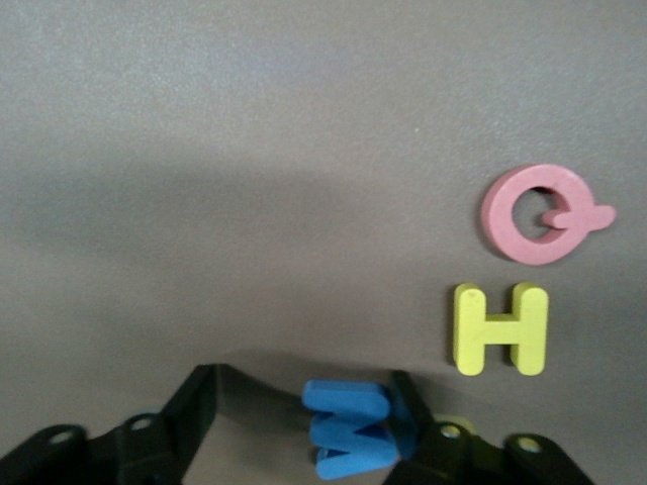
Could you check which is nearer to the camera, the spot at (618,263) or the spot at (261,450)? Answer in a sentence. When the spot at (618,263) and the spot at (261,450) are compared by distance to the camera, the closer is the spot at (618,263).
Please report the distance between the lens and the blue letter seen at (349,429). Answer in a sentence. In this image, the depth of the blue letter seen at (349,429) is roughly 138 millimetres.
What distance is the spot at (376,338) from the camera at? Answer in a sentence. The spot at (376,338) lies at roughly 141 millimetres from the camera.
